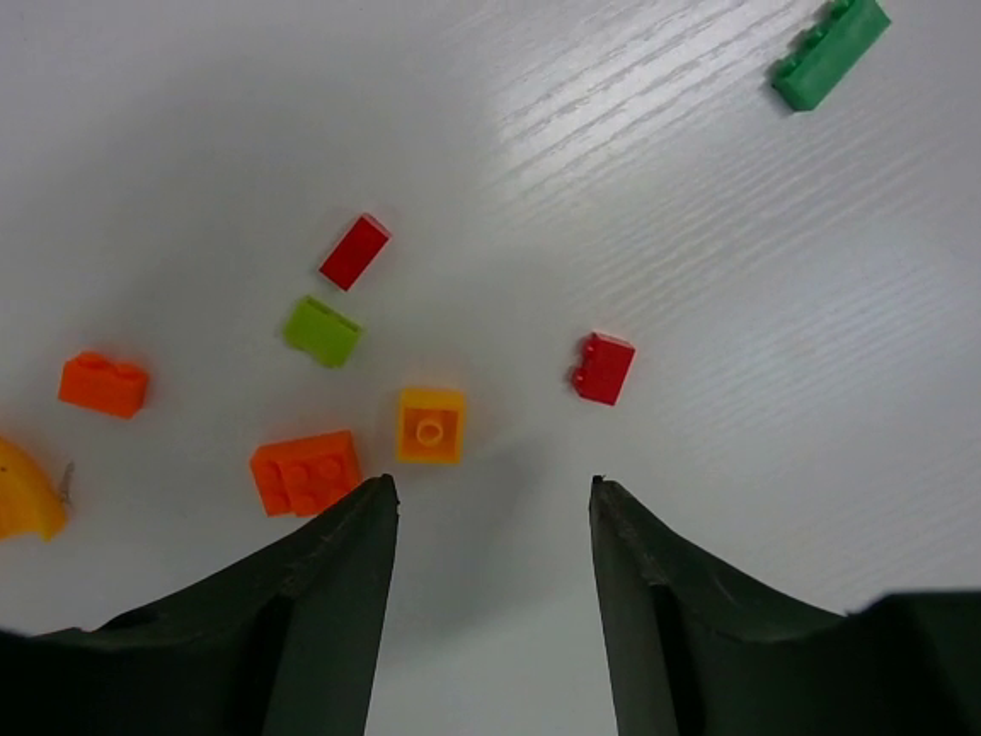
1. Is the small orange plastic brick @ (108, 387) more than 1 inch wide, edge to edge?
No.
